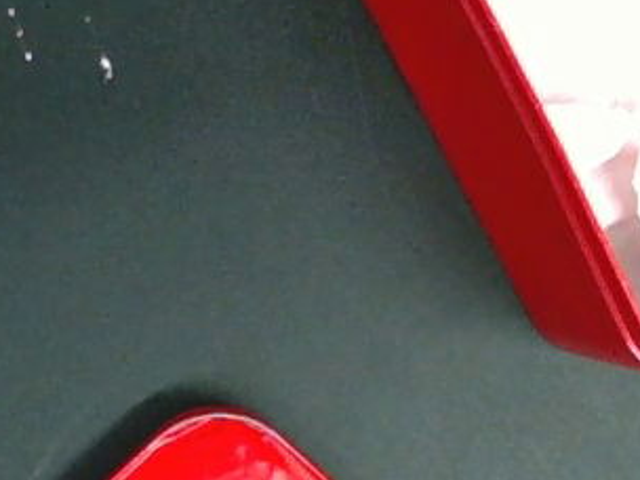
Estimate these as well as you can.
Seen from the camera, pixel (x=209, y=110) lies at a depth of 25.3 cm.
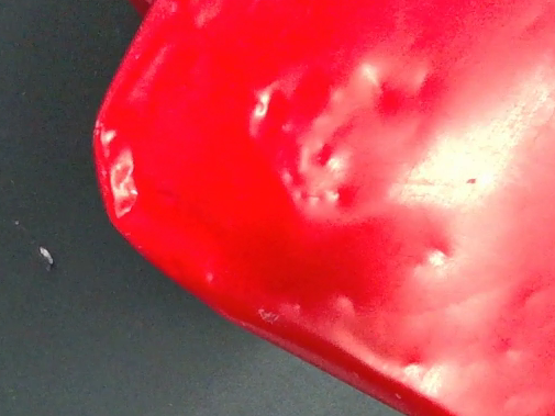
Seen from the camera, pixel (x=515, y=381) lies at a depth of 8.4 cm.
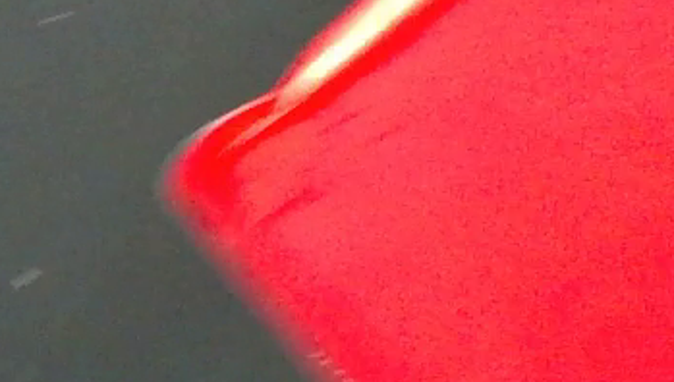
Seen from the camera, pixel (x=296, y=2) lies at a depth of 45.1 cm.
